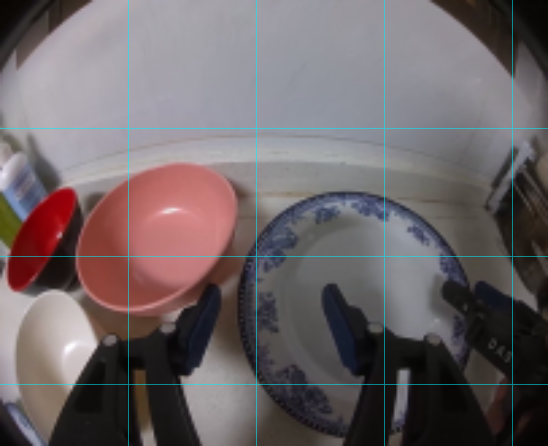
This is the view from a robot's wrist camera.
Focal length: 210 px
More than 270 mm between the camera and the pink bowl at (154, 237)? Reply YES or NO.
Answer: NO
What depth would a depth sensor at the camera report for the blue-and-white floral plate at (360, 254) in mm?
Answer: 172
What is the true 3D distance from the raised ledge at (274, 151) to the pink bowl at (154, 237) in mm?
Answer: 132
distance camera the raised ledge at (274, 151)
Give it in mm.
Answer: 183
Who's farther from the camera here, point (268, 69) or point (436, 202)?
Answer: point (436, 202)
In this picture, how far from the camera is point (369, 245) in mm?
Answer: 177
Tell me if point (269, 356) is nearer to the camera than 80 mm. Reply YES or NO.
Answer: NO
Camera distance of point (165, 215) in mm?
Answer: 167
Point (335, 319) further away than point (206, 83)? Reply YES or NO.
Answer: NO
